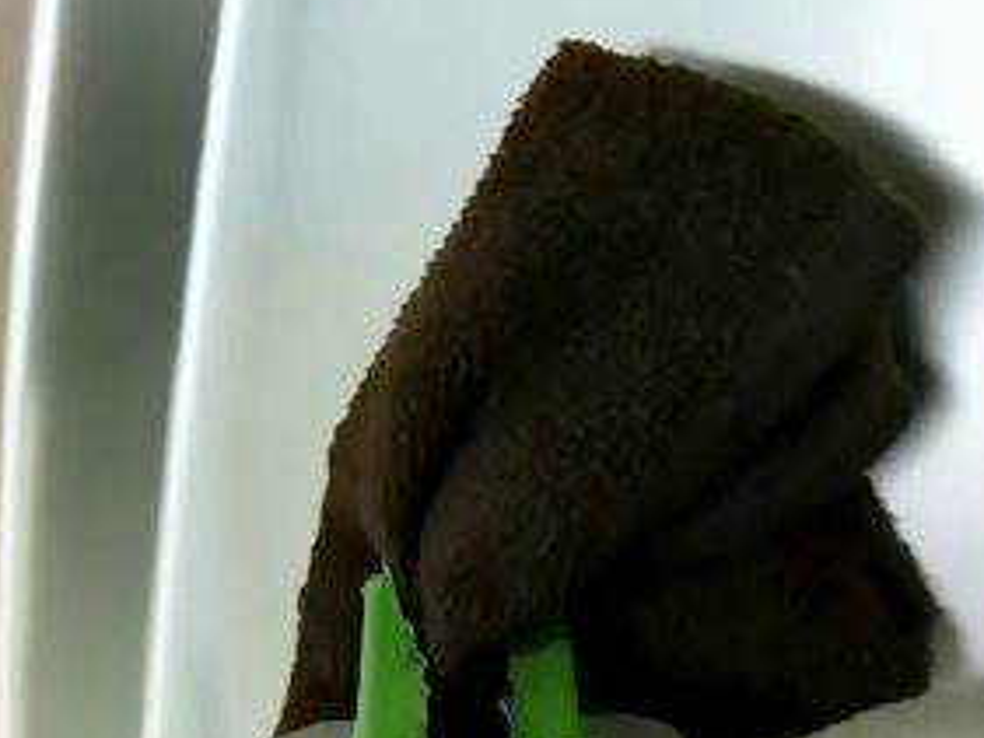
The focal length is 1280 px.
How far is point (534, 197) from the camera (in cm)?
13.6
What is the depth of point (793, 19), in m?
0.14
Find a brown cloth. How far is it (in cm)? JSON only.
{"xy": [635, 393], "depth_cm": 12.4}
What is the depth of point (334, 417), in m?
0.19
